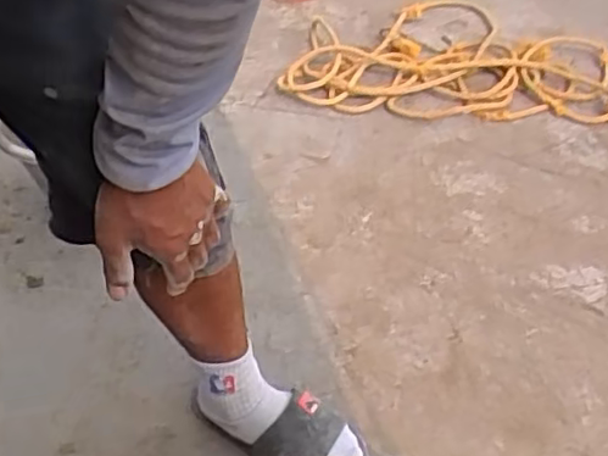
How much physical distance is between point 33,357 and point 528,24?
49.52 inches

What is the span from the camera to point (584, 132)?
1.414 m

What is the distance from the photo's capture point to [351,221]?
4.103 feet

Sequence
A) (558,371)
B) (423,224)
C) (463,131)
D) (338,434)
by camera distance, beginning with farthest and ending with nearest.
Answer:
(463,131) > (423,224) > (558,371) > (338,434)

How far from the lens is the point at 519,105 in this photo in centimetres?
147.3

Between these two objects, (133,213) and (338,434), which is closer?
(133,213)

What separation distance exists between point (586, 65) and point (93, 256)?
3.530ft

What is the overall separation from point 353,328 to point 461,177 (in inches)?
15.19

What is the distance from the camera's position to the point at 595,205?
4.131 ft

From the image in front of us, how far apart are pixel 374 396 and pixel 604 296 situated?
1.251ft

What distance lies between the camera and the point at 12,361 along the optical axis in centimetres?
106.3

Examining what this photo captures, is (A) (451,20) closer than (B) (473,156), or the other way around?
(B) (473,156)

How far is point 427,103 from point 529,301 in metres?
0.523

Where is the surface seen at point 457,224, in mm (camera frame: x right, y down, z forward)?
(253, -5, 1227)

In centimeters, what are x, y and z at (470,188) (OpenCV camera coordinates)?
(28.4, -6.7, 126.7)

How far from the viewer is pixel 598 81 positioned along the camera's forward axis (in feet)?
4.928

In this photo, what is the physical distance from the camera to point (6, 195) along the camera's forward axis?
1331 mm

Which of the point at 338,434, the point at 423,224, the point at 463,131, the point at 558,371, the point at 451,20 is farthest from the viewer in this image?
the point at 451,20

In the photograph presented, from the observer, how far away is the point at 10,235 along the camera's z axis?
4.085ft

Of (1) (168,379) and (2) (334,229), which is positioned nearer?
(1) (168,379)

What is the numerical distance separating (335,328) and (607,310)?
394mm

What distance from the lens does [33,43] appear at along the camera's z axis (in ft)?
1.788

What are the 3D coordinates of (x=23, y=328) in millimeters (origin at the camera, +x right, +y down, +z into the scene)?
(-422, 152, 1103)
